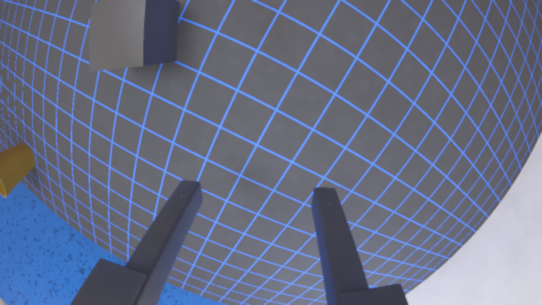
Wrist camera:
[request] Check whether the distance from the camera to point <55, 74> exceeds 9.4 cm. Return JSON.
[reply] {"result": true}
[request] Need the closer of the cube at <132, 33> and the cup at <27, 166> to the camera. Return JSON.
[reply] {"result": "cube"}
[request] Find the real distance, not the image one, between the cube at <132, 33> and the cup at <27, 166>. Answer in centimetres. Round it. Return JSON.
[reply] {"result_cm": 31}
